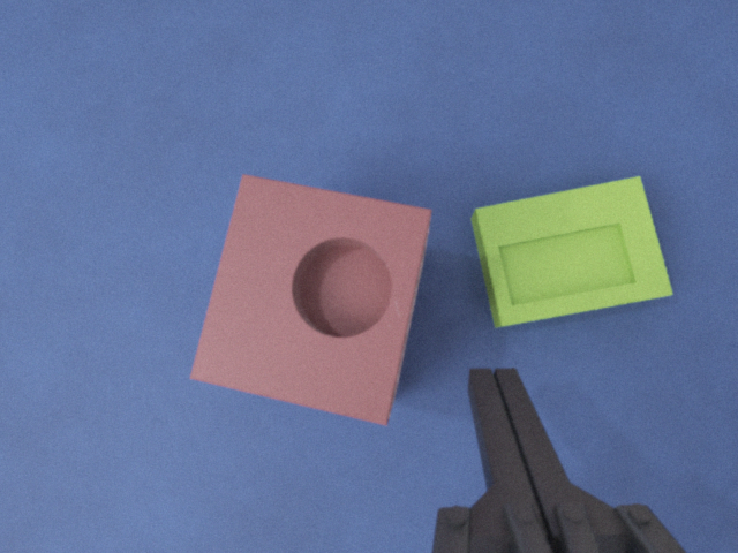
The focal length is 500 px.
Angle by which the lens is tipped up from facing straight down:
9 deg
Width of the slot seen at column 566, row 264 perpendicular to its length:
1 inch
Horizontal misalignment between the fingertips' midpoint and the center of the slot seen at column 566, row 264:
2 inches
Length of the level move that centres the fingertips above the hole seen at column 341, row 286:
2 inches
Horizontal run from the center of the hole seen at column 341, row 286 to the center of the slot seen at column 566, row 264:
3 inches
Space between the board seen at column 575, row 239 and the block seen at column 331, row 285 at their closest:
1 inch
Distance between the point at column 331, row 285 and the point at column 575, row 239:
4 inches
